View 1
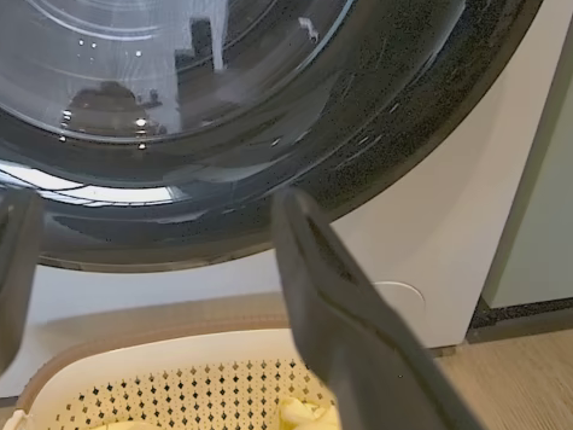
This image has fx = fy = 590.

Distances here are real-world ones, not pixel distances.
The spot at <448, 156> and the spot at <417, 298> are 16.6cm apart.
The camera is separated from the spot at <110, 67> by 37.5cm.
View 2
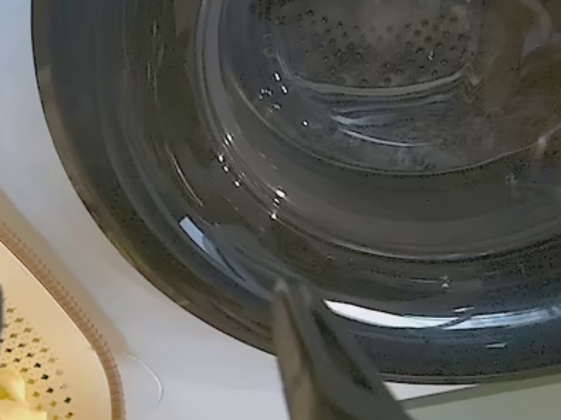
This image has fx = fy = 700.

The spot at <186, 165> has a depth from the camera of 46.7cm.
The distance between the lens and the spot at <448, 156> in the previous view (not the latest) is 48.2cm.
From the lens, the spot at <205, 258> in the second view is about 50.4cm away.
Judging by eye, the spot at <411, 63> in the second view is 46.2cm from the camera.
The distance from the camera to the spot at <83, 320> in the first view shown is 52.3cm.
